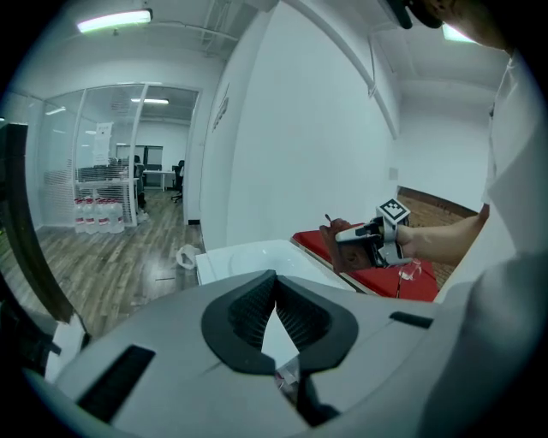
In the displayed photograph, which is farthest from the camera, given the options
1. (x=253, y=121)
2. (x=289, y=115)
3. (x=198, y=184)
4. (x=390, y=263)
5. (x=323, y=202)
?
(x=198, y=184)

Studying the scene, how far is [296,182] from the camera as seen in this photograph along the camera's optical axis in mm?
627

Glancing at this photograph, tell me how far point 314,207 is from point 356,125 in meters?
0.751

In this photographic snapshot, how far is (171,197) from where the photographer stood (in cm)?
329.8

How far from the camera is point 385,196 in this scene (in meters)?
1.745

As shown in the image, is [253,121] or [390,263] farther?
[253,121]

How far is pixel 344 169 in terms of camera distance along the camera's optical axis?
0.840 meters

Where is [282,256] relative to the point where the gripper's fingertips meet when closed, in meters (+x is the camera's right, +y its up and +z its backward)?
(0.011, -0.046, -0.199)

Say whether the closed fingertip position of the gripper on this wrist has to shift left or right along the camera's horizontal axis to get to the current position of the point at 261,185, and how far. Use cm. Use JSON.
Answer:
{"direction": "left", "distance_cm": 6.4}

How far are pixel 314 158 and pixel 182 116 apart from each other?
5.464m

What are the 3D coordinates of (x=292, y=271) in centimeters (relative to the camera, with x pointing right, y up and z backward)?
(3.8, -12.3, -26.8)

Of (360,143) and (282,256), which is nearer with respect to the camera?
(282,256)

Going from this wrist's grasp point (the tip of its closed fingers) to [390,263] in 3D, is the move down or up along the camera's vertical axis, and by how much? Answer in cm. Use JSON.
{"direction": "down", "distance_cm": 5.2}

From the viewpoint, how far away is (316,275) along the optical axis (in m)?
0.275

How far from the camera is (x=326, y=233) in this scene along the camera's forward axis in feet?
1.072

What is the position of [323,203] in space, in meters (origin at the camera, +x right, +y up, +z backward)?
(0.312, 0.081, -0.809)

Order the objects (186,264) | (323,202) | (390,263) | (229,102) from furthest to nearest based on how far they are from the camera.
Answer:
1. (186,264)
2. (323,202)
3. (229,102)
4. (390,263)

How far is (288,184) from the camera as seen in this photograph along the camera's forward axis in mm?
602

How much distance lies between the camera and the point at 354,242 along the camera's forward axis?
0.275 m

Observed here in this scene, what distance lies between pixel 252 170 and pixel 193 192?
195.1 cm

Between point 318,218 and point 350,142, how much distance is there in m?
0.614

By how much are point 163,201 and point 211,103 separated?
2811mm

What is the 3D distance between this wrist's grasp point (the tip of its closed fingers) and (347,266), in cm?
24.8

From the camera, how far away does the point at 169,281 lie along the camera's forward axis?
94.4cm

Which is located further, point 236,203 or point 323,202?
point 323,202

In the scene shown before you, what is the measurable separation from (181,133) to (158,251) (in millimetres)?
4839

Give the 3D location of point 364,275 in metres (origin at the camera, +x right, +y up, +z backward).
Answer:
(0.371, -0.248, -0.448)
